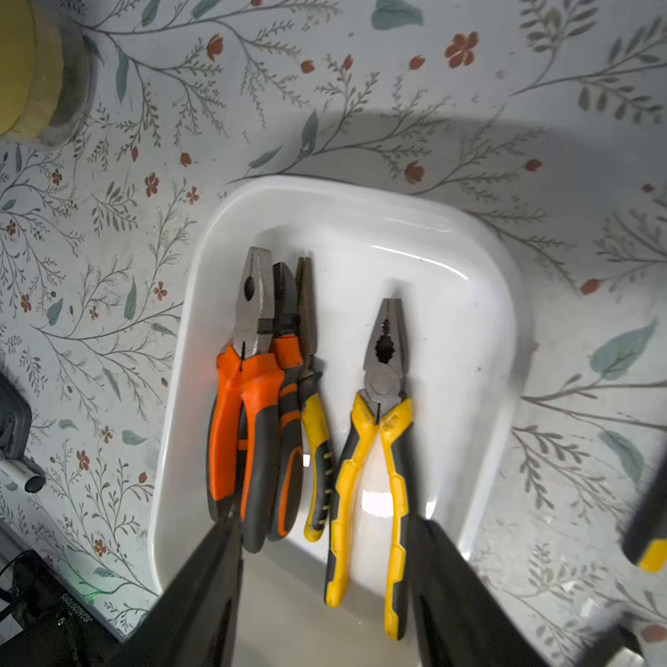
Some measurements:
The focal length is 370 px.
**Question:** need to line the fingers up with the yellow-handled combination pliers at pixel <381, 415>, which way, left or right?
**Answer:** right

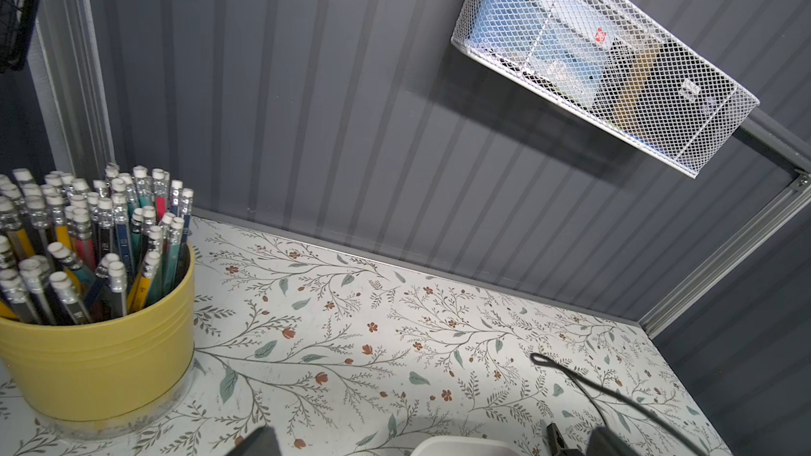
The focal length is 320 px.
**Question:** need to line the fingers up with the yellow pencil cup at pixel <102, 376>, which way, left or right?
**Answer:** left

